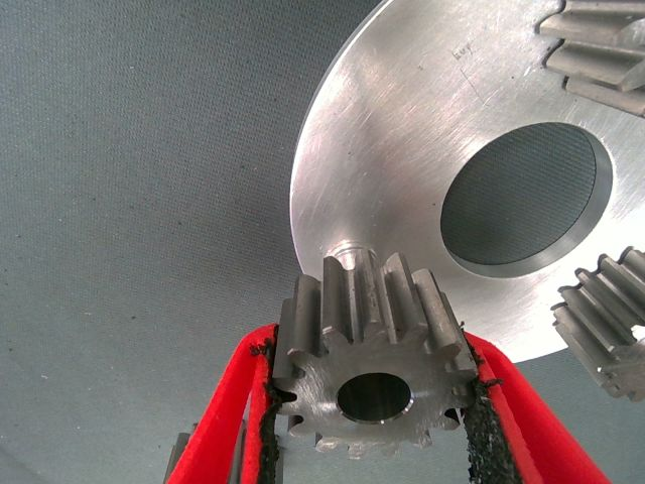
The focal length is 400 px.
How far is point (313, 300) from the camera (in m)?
0.085
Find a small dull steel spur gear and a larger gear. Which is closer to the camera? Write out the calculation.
Small dull steel spur gear: at (601, 315), depth: about 12.3 cm
Larger gear: at (377, 367), depth: about 7.5 cm
Comparison: 7.5 < 12.3
Answer: larger gear
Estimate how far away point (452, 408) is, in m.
0.084
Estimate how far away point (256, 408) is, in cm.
7.0
